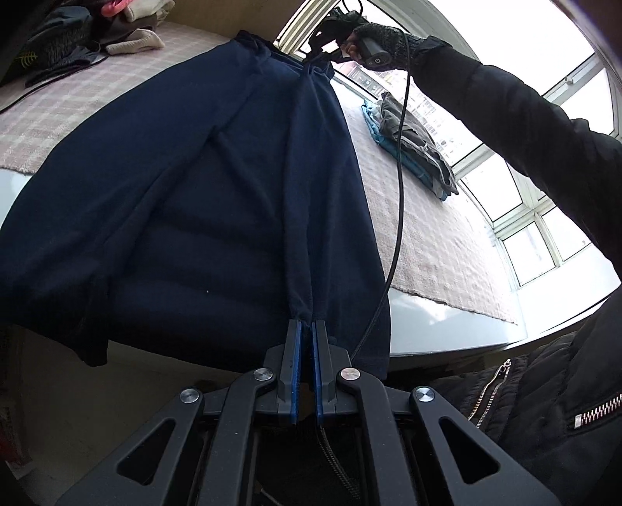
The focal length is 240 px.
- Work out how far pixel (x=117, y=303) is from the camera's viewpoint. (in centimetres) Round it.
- 9 cm
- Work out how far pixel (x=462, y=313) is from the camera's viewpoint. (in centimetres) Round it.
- 34 cm
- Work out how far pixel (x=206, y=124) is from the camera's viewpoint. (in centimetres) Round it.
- 18 cm
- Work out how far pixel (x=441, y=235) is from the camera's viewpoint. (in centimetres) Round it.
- 42 cm
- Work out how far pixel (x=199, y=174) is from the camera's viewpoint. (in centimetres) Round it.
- 16 cm
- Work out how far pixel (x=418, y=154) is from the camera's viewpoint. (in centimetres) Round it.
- 44 cm
